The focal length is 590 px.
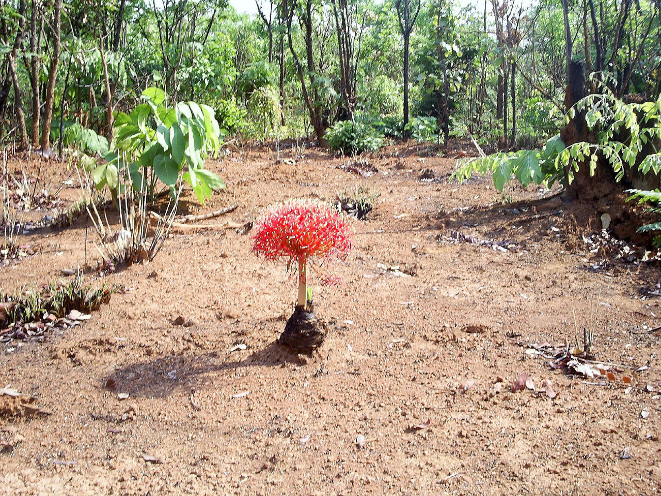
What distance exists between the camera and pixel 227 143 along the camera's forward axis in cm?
948

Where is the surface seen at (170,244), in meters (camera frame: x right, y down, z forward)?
(-1.45, -0.03, 5.30)

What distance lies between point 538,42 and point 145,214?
10.9 metres

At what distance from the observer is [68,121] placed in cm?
972

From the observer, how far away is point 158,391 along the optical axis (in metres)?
2.99

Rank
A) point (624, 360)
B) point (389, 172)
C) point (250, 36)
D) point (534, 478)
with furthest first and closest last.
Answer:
point (250, 36) > point (389, 172) > point (624, 360) > point (534, 478)

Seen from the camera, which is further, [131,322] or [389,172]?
[389,172]

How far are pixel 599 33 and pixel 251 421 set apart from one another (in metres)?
8.69

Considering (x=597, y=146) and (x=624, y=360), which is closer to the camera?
(x=624, y=360)

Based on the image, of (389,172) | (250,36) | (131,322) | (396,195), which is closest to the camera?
(131,322)

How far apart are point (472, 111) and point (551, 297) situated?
1090 centimetres

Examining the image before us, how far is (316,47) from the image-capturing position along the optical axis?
52.9 ft

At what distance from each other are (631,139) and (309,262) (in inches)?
106

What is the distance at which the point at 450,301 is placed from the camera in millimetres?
4055

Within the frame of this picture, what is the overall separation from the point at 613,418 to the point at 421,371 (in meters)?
0.94

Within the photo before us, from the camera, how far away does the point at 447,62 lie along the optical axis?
13141 millimetres

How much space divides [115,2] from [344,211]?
640 cm

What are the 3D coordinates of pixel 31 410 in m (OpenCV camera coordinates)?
(-1.42, 0.77, 2.79)

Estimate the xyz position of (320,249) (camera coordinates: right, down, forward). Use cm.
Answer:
(-5, 1, 304)

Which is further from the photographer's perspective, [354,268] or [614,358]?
[354,268]

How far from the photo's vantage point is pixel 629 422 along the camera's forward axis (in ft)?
8.41

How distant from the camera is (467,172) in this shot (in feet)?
17.8

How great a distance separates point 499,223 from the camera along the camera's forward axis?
5.64 m
